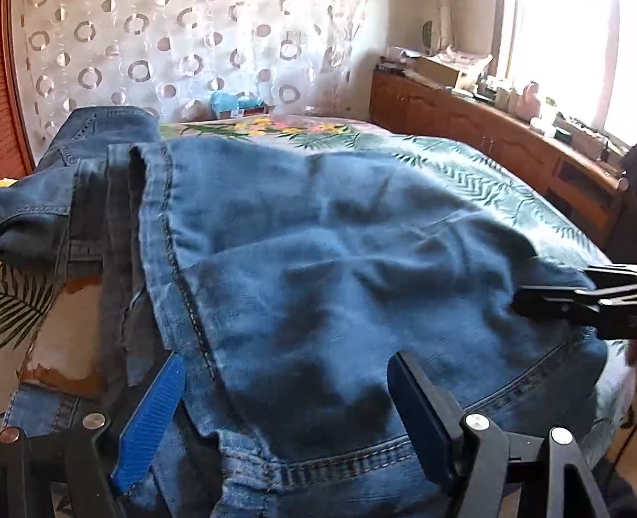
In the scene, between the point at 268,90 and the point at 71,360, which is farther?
the point at 268,90

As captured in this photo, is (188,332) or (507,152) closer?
(188,332)

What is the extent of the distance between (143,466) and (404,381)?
79 mm

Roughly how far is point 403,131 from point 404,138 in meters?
1.676

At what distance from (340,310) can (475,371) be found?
67 millimetres

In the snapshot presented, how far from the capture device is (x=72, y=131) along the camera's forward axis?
0.958ft

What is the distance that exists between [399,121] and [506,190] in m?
1.799

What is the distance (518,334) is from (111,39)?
2196 millimetres

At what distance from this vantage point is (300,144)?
420 millimetres

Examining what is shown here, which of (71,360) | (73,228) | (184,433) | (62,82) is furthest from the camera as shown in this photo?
(62,82)

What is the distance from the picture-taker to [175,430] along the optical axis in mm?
90

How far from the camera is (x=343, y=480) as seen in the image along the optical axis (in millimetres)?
89

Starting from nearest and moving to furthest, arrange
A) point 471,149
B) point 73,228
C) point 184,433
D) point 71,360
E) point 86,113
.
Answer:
point 184,433 → point 71,360 → point 73,228 → point 86,113 → point 471,149

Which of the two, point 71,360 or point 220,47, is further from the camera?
point 220,47

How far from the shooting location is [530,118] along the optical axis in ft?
4.262

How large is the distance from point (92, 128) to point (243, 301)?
0.346 meters

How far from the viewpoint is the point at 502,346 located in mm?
131

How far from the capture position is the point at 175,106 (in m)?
1.748

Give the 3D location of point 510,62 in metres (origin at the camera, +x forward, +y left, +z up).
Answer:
(1.517, -1.264, 1.261)

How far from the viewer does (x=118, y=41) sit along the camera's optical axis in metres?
1.317

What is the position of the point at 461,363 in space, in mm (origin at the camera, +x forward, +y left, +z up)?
(126, -63, -44)

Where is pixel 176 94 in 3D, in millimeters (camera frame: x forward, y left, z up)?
(1699, 859, 1051)

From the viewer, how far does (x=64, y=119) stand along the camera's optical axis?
1.434 meters
